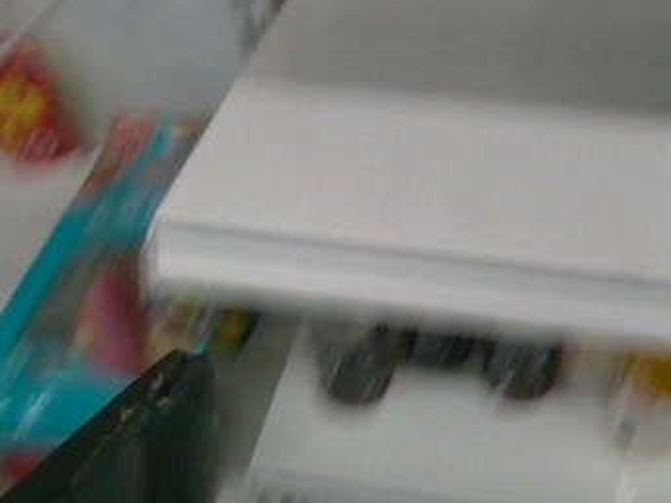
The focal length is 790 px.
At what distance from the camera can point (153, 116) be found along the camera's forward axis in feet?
2.71

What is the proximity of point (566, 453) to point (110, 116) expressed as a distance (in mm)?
550

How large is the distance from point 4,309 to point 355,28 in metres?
0.38

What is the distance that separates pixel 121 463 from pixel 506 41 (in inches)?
19.43

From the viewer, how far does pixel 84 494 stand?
79mm

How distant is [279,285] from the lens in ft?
1.41

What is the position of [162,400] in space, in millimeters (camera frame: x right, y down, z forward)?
(-19, 16, 92)

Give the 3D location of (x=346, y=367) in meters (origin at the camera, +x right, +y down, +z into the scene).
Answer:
(0.010, 0.090, 0.633)

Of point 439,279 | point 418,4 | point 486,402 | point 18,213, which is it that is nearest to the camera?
point 439,279

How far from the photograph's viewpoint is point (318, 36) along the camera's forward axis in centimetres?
55.4

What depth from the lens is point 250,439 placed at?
72.3cm

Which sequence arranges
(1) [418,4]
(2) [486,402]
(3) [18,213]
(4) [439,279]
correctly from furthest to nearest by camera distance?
(3) [18,213] > (2) [486,402] > (1) [418,4] > (4) [439,279]

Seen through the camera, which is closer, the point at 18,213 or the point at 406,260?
the point at 406,260

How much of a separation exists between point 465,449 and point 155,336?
262 mm

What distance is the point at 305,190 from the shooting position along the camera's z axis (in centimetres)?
45.1

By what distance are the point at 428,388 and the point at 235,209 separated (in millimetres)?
305

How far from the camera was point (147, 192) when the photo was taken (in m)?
0.75

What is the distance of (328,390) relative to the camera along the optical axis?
0.68 m

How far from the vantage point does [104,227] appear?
734mm

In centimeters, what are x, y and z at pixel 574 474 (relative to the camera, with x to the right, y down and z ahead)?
(19.0, 17.8, 61.9)

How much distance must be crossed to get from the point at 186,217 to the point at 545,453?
36.2 cm

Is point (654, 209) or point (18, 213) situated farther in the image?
point (18, 213)
